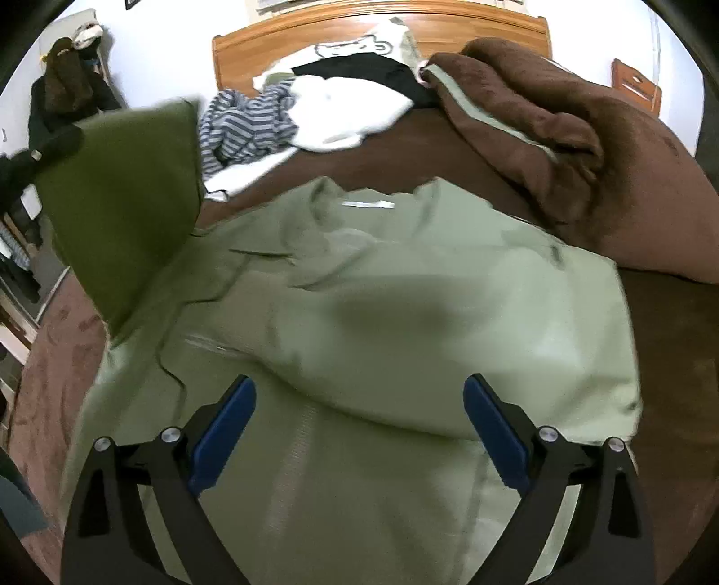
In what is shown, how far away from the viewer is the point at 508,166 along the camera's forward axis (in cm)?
34.3

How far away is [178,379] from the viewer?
215 mm

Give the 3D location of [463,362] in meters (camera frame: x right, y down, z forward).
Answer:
(0.075, 0.045, 0.186)

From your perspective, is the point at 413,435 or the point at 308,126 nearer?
the point at 413,435

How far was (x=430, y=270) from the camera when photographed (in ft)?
0.72

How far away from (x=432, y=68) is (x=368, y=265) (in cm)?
75.3

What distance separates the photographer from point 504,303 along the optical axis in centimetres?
19.4

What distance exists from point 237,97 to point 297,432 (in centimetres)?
66.2

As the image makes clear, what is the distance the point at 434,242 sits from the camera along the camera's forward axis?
27.3 cm

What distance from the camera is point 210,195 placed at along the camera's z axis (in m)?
0.45

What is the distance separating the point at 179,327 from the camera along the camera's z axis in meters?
0.26

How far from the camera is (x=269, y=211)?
0.35 m

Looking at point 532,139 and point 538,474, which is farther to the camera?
point 532,139

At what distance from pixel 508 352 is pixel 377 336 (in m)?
0.10

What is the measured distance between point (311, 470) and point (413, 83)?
0.96m

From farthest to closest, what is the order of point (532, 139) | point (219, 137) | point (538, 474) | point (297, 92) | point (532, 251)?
point (297, 92) → point (219, 137) → point (532, 139) → point (532, 251) → point (538, 474)

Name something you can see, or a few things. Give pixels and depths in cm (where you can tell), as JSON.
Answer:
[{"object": "brown bed", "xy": [45, 360]}, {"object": "large pale green jacket", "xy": [404, 324], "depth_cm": 19.1}]

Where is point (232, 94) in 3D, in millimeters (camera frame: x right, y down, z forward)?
(-290, -470, 456)
